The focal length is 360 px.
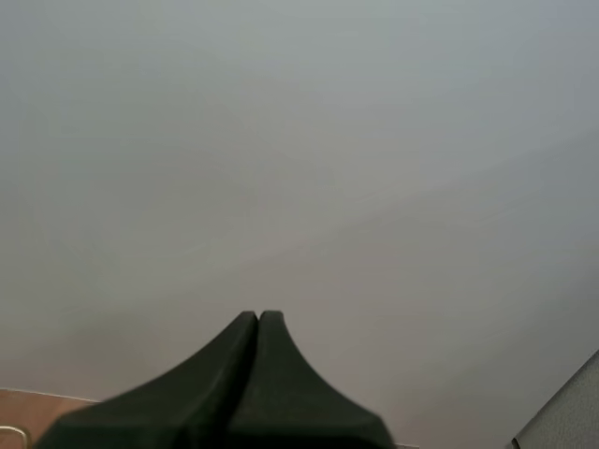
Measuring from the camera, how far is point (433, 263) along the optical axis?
374 mm

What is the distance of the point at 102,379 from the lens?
50.1 centimetres

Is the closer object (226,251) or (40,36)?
(40,36)

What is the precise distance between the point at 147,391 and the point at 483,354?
0.480 m

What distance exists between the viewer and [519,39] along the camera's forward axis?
262 millimetres

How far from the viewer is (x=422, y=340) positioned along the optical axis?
0.437 m

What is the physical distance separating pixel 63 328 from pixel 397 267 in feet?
1.354

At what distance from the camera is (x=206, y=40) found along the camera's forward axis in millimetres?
267

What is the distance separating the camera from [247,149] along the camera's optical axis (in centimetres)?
31.4

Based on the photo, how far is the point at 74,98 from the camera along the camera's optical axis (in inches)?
11.58

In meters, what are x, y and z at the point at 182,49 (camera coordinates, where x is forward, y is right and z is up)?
(0.270, -0.089, 0.135)

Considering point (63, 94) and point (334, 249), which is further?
point (334, 249)

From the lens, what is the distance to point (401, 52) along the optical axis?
0.269m

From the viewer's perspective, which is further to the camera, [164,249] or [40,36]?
[164,249]

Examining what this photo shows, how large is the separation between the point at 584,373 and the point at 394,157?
407 millimetres

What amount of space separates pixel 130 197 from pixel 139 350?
228 mm

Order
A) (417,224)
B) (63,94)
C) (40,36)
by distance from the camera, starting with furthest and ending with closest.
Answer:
(417,224) → (63,94) → (40,36)

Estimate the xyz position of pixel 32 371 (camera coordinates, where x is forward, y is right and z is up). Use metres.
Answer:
(0.498, -0.373, -0.199)

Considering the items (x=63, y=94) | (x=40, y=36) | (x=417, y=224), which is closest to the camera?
(x=40, y=36)

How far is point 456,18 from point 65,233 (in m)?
0.402

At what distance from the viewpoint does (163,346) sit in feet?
1.507

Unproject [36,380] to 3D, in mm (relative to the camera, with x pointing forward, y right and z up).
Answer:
(508, -376, -215)

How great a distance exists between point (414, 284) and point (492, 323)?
0.381 ft
